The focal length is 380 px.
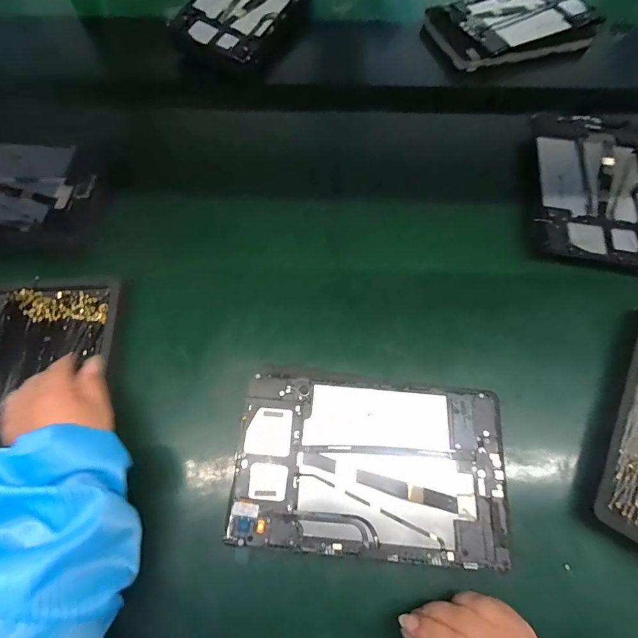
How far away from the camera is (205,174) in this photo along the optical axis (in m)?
0.53

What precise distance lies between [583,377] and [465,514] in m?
0.20

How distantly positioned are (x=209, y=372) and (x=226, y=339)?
41 millimetres

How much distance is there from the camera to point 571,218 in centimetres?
48.2

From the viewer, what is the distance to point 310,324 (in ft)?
1.37

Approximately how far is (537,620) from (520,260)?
36.1 cm

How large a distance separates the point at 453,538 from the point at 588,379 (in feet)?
0.73

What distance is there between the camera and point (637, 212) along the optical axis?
0.49 m

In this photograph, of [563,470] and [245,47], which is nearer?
[563,470]

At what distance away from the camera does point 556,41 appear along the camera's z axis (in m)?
0.65

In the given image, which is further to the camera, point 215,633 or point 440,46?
point 440,46

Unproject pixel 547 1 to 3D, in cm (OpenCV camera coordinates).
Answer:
(39.9, -55.7, 68.6)

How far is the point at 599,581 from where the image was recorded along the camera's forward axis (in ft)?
1.12

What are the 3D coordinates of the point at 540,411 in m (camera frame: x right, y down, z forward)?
(0.228, 0.096, 0.403)

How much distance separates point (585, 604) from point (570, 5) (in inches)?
34.26

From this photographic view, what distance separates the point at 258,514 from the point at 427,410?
18.3 centimetres

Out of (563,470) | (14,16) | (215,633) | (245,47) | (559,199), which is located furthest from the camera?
(14,16)

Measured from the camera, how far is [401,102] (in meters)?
0.68

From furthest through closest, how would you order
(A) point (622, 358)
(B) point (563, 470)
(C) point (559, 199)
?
(C) point (559, 199) → (A) point (622, 358) → (B) point (563, 470)

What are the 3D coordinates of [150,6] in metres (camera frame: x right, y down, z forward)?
(-0.370, -0.680, 0.815)

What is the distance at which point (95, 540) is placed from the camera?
0.25m

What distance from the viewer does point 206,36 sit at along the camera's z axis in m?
0.60
